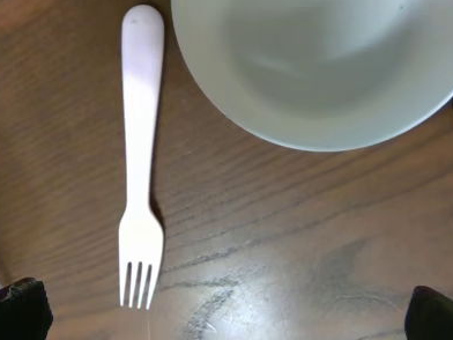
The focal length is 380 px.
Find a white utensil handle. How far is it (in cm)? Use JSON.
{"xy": [141, 21], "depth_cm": 18.8}
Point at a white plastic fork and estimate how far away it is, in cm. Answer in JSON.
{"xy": [141, 231], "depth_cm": 20.9}
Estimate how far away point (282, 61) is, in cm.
18.7
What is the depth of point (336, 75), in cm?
18.4
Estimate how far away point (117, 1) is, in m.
0.195
